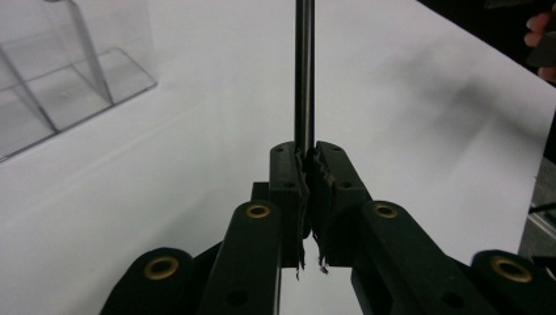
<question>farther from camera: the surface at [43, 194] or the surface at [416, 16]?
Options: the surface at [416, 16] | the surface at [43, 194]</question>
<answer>the surface at [416, 16]</answer>
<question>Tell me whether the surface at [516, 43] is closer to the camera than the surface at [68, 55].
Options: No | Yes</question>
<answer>No</answer>
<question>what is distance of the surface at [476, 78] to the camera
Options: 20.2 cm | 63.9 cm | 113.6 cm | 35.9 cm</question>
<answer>35.9 cm</answer>
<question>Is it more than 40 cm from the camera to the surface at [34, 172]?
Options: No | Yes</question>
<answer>No</answer>
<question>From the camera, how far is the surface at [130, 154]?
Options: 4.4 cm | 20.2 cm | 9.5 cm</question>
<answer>20.2 cm</answer>
